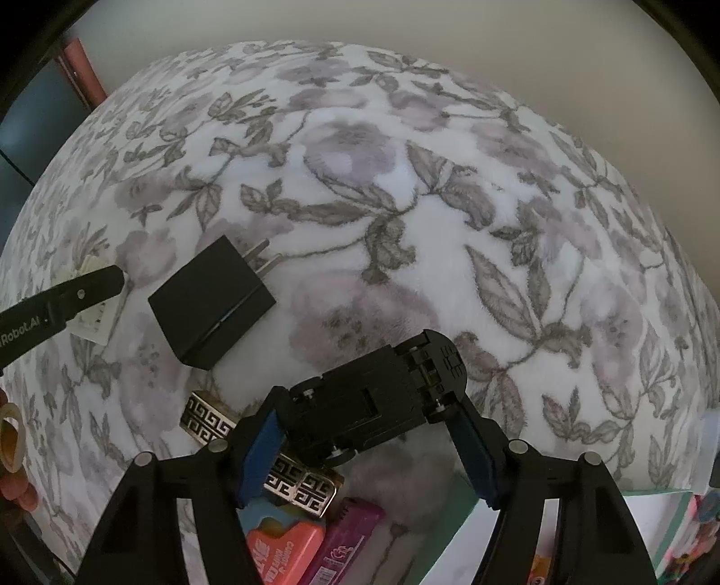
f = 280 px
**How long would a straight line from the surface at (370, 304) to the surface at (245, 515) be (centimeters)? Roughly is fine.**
12 cm

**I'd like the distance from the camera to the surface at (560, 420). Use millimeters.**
116 mm

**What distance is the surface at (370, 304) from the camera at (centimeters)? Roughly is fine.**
13 cm

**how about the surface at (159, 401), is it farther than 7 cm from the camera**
Yes

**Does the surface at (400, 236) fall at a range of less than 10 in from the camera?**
Yes

